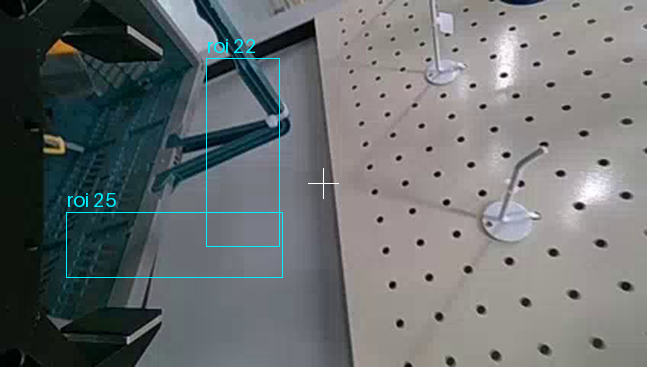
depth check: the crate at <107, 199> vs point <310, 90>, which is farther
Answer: Point <310, 90> is farther.
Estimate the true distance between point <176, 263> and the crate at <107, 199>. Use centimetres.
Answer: Looks like 14 cm.
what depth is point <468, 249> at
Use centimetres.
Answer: 25 cm from the camera.
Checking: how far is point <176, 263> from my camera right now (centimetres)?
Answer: 40 cm.
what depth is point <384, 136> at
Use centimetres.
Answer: Roughly 34 cm from the viewpoint.
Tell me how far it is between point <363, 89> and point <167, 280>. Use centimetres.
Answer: That's roughly 32 cm.
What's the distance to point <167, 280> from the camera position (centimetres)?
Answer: About 39 cm.
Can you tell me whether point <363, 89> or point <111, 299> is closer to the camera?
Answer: Point <111, 299> is nearer.
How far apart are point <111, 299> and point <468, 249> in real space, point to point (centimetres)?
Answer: I'd say 25 cm.
